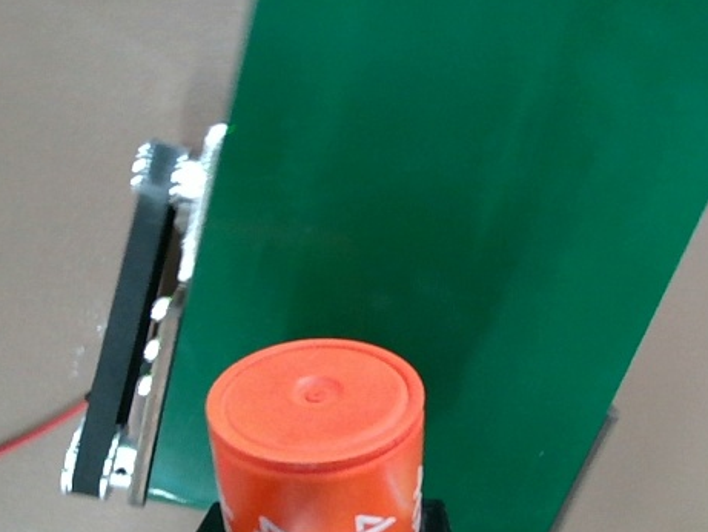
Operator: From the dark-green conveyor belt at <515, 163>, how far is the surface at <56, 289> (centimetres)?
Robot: 19.0 centimeters
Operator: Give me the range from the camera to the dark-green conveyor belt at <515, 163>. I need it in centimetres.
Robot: 17.7 centimeters
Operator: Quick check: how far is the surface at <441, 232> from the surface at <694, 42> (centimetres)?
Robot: 8.9 centimeters
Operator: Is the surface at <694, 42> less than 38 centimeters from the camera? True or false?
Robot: true
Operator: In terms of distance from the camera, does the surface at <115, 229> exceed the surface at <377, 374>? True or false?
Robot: true
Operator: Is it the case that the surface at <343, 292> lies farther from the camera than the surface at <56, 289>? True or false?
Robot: false
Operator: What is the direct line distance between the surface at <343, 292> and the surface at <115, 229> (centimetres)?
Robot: 11.2 centimeters
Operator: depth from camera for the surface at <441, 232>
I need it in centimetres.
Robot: 18.2 centimeters
